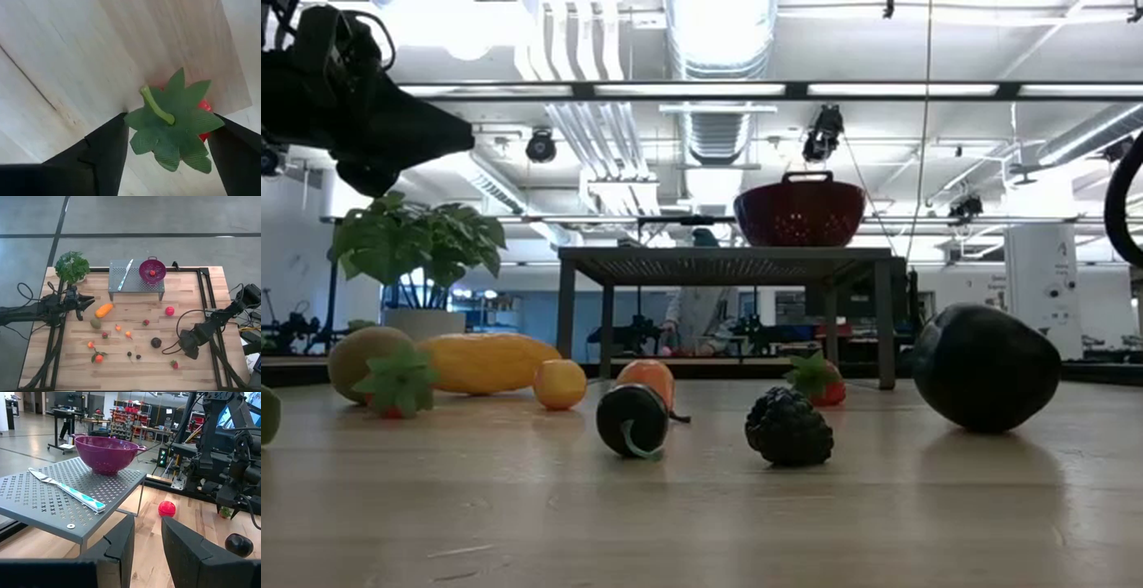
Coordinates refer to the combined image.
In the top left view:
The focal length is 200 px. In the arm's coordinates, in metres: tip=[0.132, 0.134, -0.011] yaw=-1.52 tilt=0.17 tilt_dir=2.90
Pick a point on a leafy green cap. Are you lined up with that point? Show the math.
Leafy green cap: pixel (141, 127)
Where the gripper would land: (171, 123)
Gap right in the picture ~ -0.014 m
Gap up in the picture ~ 0.013 m
Picture right, in the arm's axes = (cos(yaw), sin(yaw)) = (cos(-1.52), sin(-1.52)) = (0.051, -0.999)
Picture up, in the arm's axes = (-sin(yaw), cos(yaw)) = (0.999, 0.051)
Move = gap right * picture right + gap up * picture up = -0.014 * (0.051, -0.999) + 0.013 * (0.999, 0.051) = (0.012, 0.015) m
Goal = tip + move = (0.132, 0.134) + (0.012, 0.015) = (0.144, 0.149) m
Length of the move = sqrt(0.012**2 + 0.015**2) = 0.019 m
Lined up (within 0.02 m)? 0.019 < 0.02, so yes
